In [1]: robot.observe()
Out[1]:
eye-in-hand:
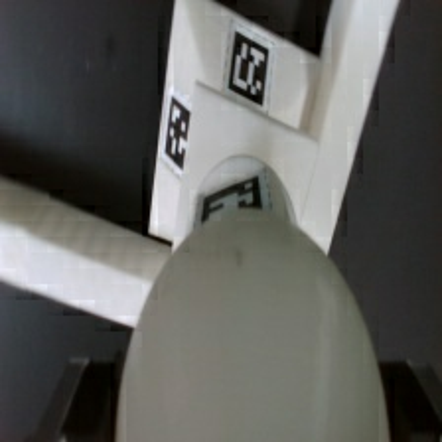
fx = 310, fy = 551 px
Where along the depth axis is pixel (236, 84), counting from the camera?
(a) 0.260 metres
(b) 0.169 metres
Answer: (b)
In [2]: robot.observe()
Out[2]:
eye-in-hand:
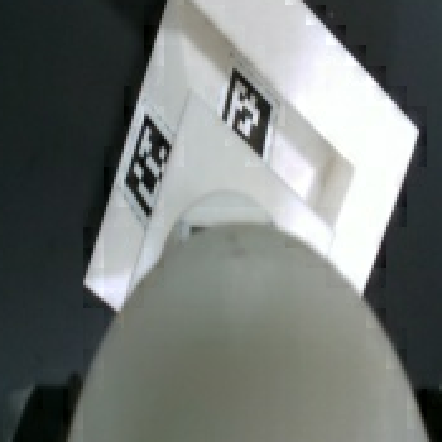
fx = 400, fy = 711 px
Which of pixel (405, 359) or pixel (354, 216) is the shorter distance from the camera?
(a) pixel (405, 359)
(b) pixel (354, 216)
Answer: (b)
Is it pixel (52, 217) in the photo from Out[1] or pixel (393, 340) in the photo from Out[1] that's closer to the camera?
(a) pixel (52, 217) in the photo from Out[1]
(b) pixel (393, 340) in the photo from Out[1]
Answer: (a)
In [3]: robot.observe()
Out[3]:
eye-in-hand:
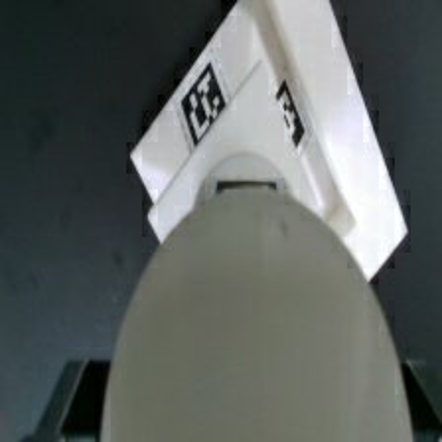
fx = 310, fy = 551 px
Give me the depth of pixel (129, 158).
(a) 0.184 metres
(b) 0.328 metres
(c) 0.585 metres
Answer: (a)
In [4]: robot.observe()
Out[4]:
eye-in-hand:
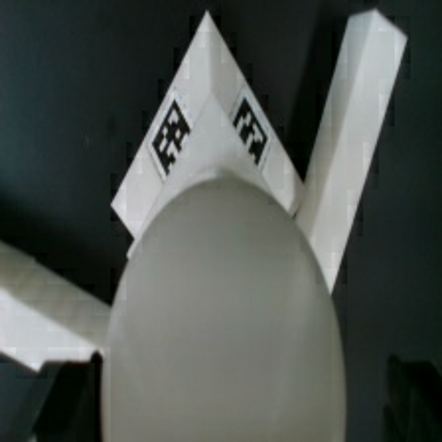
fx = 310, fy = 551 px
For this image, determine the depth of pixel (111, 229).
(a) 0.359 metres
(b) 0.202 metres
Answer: (b)
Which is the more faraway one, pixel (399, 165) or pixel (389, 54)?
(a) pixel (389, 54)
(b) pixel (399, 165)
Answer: (b)
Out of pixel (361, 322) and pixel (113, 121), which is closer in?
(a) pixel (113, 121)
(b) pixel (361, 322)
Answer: (a)
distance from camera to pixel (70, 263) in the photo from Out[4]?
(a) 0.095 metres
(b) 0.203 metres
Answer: (b)
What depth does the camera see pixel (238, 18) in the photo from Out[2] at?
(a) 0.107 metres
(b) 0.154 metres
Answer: (b)
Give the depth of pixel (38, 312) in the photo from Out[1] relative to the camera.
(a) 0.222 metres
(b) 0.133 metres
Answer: (a)
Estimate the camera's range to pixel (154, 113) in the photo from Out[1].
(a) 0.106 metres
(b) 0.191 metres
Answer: (b)
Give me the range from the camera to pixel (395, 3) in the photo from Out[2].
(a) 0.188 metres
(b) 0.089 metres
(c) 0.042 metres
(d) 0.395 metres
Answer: (a)
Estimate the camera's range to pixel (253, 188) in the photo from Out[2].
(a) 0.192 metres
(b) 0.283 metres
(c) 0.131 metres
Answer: (c)
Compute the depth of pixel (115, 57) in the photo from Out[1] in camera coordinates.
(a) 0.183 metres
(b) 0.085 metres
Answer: (a)
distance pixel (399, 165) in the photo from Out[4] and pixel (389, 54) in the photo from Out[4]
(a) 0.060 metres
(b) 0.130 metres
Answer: (a)
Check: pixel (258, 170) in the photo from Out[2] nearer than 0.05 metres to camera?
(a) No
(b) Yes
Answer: (a)
